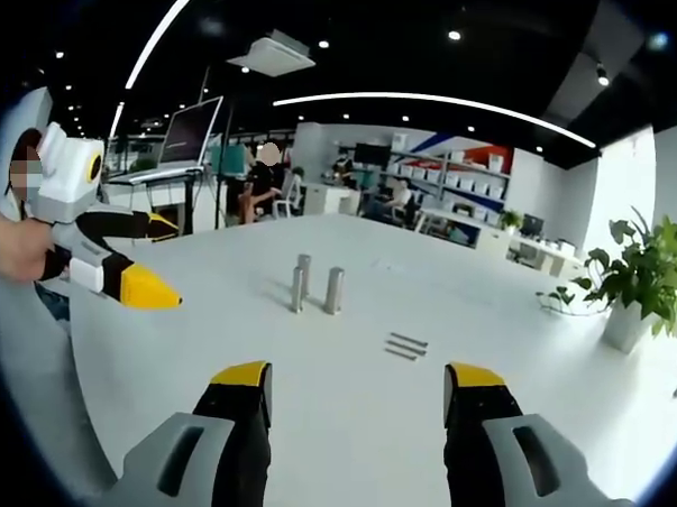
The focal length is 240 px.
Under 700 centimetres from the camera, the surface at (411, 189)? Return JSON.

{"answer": true}

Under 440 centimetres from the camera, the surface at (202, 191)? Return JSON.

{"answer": true}

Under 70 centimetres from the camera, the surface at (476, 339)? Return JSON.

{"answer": true}

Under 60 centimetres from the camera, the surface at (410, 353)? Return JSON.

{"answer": true}

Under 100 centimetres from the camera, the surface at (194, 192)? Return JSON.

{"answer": false}

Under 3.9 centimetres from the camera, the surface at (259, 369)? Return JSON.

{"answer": false}

